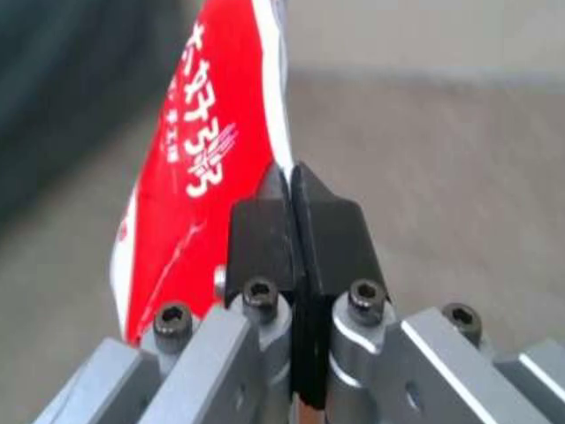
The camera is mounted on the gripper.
[INFO] the spot at pixel (68, 102) vs the spot at pixel (369, 4) farther: The spot at pixel (369, 4)
[INFO] farther object (the spot at pixel (63, 48) | the spot at pixel (311, 27)): The spot at pixel (311, 27)
[INFO] the spot at pixel (464, 22) depth estimate: 31.0 inches
[INFO] the spot at pixel (157, 87) distance to camera: 35.6 inches
[INFO] the spot at pixel (19, 95) depth value: 25.4 inches
